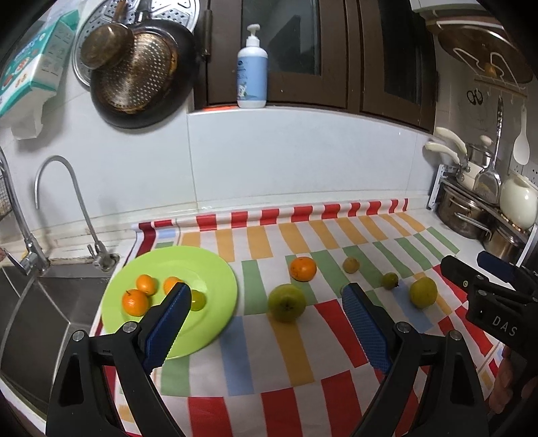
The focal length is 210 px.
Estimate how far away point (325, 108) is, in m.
0.421
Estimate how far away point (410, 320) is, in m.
0.232
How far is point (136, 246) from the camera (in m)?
0.386
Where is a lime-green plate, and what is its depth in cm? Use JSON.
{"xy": [202, 269], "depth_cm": 32.2}
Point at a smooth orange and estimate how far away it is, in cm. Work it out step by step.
Location: (303, 267)
Opposite edges: (289, 269), (316, 269)
Span in the image = 316 − 289 = 27 px
Physical span ≈ 4.2 cm
Depth = focal length × physical span / span in the image = 210 × 4.2 / 27 = 32.7 cm
